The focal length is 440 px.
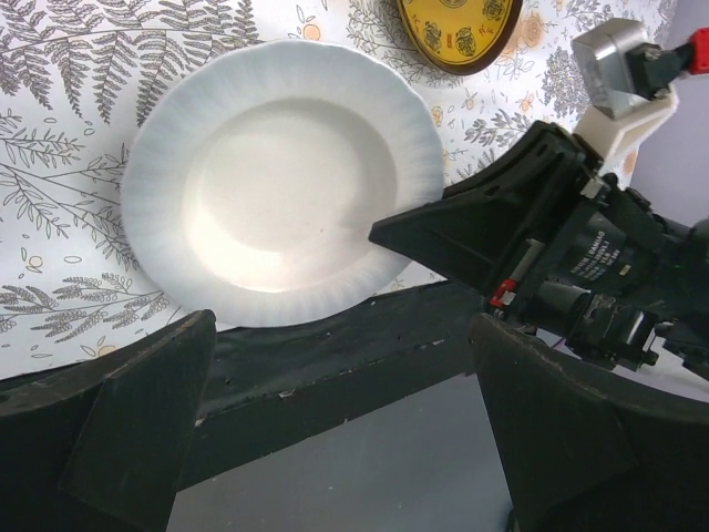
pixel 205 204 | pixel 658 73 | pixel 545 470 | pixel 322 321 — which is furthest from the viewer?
pixel 322 321

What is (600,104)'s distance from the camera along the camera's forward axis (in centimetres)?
22.3

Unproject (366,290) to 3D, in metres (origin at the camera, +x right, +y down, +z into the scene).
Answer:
(0.014, 0.014, 0.302)

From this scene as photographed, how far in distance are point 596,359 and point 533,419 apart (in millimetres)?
433

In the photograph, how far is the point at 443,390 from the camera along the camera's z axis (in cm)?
49.9

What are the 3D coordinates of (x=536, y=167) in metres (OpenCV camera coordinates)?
(0.101, -0.054, 0.228)

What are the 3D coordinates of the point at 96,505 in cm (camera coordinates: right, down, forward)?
(-4.6, 4.4, 8.0)

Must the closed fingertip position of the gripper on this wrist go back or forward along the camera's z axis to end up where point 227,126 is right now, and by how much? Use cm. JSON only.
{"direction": "forward", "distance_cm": 7.1}

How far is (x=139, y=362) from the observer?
0.314ft

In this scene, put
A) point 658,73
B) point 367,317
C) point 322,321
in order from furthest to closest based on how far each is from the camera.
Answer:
point 367,317 → point 322,321 → point 658,73

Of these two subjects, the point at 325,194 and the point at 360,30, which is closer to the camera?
the point at 325,194

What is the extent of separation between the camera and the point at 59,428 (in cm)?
6.9

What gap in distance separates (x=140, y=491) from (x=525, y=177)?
221 millimetres

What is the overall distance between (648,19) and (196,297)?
0.643 metres

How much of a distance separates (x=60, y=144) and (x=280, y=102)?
113 millimetres

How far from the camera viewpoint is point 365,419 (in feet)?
1.398

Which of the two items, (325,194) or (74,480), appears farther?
(325,194)

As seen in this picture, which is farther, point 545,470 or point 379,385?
point 379,385

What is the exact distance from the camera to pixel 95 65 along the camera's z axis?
0.708 feet

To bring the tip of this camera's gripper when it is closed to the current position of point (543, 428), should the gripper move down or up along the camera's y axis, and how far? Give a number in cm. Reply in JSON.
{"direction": "down", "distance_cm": 1.7}

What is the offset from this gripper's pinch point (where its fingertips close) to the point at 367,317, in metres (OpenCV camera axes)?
(0.021, 0.024, 0.240)

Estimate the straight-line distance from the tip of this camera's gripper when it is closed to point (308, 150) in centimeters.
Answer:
13.4

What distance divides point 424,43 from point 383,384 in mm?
302

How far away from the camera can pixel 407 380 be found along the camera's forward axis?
44.9cm

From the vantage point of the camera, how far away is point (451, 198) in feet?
0.862

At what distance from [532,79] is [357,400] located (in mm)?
363

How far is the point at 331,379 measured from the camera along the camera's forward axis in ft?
1.253
